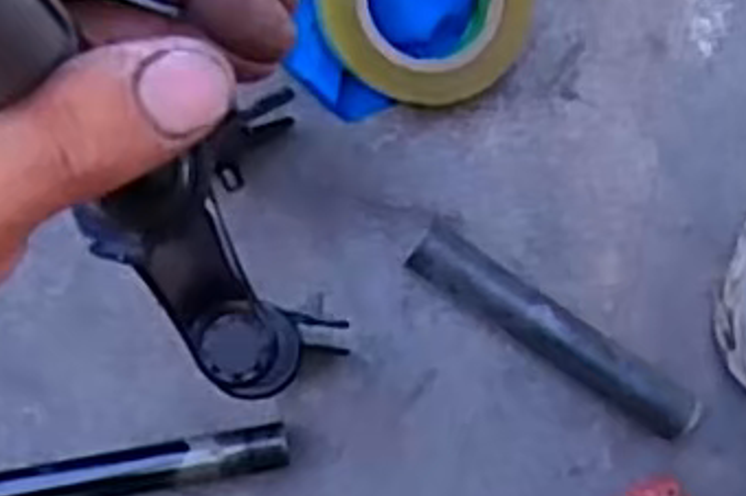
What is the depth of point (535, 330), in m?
0.759
